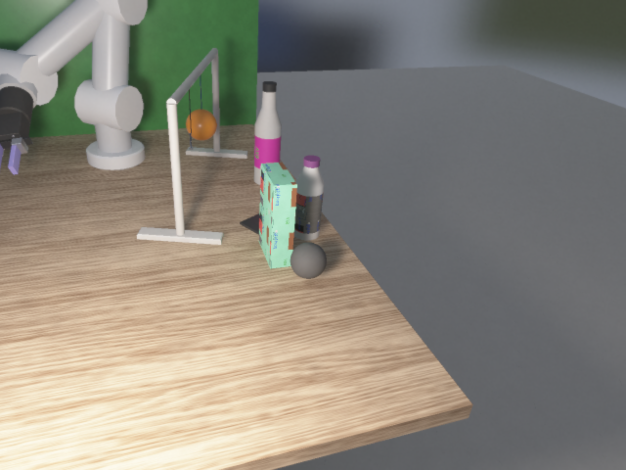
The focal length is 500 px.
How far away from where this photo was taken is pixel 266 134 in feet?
3.636

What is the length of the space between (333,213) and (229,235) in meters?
1.855

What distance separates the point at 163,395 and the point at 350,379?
24.7 centimetres

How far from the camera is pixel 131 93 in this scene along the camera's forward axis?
114.6 centimetres

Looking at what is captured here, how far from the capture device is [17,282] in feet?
2.607

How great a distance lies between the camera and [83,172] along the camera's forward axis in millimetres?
1161

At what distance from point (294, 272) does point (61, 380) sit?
0.391m

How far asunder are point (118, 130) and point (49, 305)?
54.9 cm

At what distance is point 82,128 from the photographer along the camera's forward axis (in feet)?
4.463

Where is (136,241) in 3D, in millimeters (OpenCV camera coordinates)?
(-333, 12, 927)

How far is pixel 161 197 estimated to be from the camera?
3.560ft

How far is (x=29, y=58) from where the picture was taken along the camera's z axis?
1.021 m

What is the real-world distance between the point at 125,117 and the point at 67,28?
21.4cm

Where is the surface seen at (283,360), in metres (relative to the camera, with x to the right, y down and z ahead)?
(-0.042, 0.176, 0.700)

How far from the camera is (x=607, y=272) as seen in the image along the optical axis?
2506 millimetres

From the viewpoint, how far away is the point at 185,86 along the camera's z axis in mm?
880

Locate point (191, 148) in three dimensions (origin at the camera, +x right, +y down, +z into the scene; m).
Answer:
(-0.243, -0.173, 0.988)

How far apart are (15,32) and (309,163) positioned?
33.87 inches
